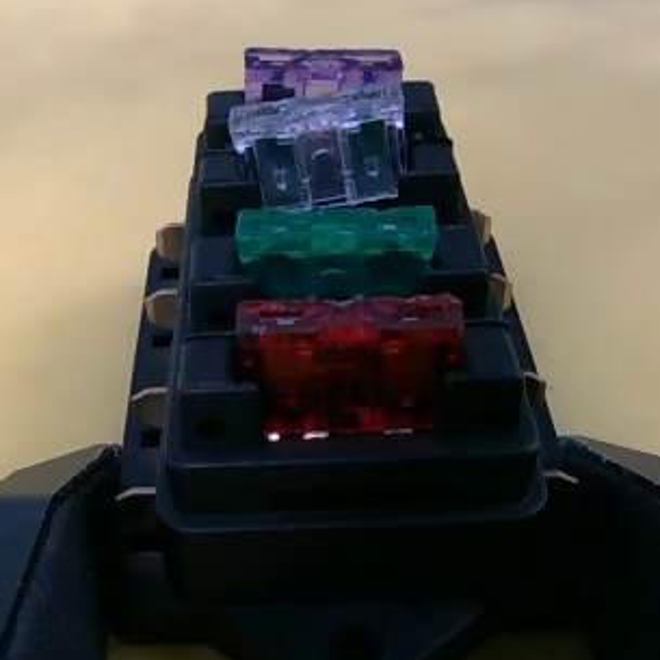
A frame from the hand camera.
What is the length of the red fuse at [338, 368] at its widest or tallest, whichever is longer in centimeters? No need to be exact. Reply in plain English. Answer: It's 2cm long.
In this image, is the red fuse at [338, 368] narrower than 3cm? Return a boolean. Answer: True
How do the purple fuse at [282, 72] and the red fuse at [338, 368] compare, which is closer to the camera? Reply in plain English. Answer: The red fuse, it seems.
